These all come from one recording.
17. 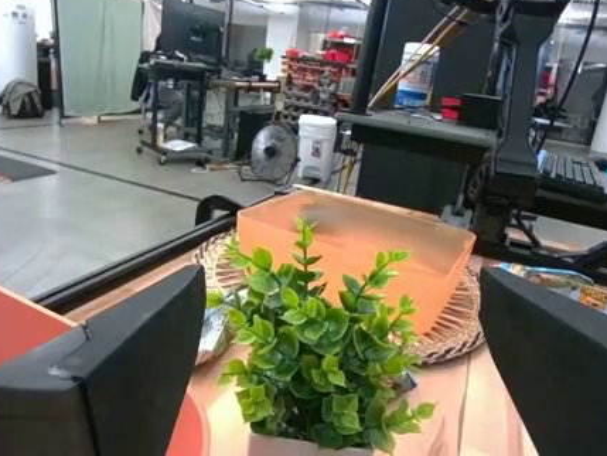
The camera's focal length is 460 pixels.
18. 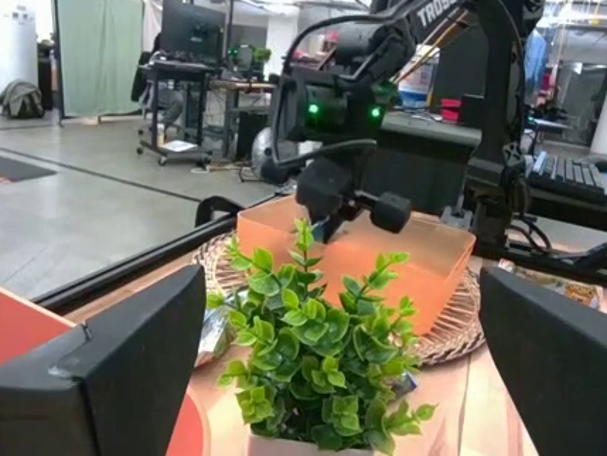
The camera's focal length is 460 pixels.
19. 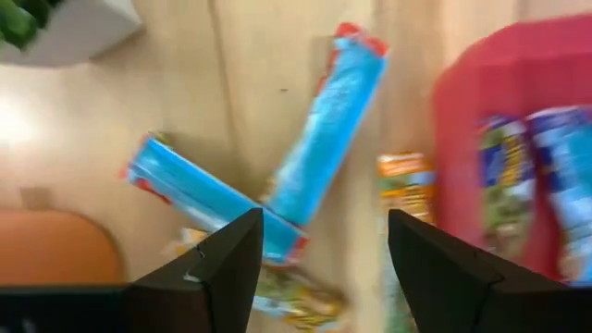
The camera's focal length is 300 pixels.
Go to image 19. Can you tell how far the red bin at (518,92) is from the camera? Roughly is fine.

7 inches

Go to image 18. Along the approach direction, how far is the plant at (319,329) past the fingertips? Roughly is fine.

4 inches

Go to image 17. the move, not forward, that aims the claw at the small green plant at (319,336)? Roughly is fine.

0 inches left, 3 inches down

